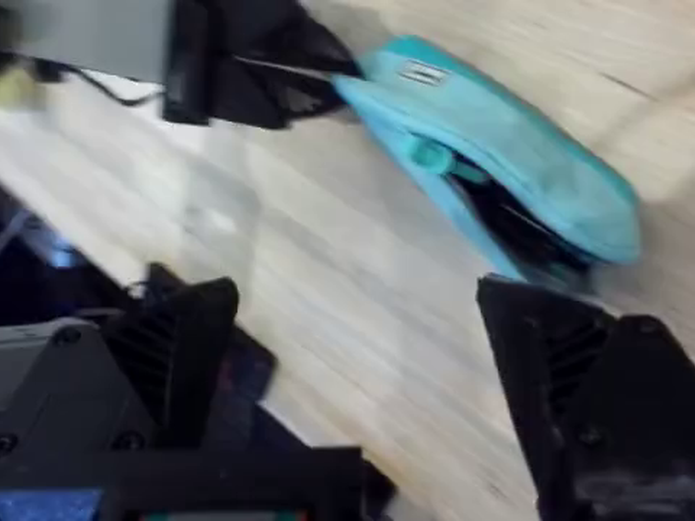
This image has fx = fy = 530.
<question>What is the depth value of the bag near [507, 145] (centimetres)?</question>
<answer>31.7 cm.</answer>
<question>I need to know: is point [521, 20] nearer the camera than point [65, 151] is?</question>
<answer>Yep.</answer>
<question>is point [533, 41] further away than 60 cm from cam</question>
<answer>Nope.</answer>
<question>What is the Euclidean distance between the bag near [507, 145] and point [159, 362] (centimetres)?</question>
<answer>24.7 cm.</answer>
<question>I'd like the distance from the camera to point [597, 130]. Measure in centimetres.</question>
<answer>36.1 cm.</answer>
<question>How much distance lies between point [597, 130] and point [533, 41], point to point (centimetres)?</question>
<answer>7.7 cm.</answer>
